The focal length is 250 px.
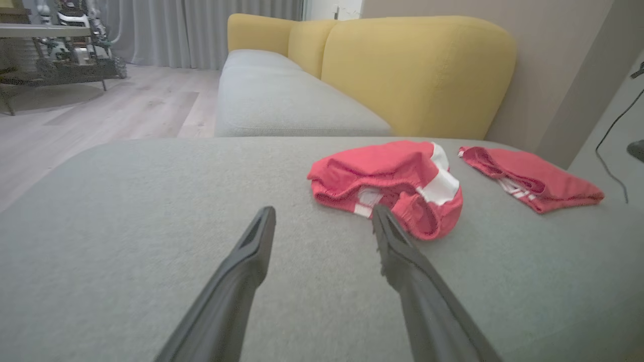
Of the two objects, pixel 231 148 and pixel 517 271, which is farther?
pixel 231 148

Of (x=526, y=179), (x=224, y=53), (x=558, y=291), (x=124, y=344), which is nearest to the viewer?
(x=124, y=344)

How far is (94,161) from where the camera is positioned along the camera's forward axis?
1.192 ft

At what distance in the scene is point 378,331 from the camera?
0.684 ft

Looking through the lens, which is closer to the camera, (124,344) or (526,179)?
(124,344)

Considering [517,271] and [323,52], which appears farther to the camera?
[323,52]

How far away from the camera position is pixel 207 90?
2359mm

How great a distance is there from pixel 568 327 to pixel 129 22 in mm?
4336

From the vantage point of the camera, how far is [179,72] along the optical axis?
2.942 metres

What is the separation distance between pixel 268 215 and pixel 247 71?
52.94 inches

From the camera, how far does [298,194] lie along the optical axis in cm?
32.6

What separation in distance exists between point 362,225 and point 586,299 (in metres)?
0.282

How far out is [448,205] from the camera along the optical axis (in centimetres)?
28.4

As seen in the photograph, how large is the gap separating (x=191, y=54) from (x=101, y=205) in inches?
150.10

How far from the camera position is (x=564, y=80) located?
657mm

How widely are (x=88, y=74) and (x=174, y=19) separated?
141.8 centimetres

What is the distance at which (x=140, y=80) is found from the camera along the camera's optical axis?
2.372m

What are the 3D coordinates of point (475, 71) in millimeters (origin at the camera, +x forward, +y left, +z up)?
(711, -451, 358)

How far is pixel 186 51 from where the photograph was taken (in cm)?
319.7

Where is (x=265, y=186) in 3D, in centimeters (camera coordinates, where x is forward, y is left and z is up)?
(33.3, 7.7, 0.8)

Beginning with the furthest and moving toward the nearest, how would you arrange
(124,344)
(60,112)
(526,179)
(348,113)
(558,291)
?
(60,112) → (348,113) → (526,179) → (558,291) → (124,344)

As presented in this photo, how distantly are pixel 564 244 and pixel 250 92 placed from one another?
92.4cm

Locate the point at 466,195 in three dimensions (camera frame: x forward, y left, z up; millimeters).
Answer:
(379, -224, -5)
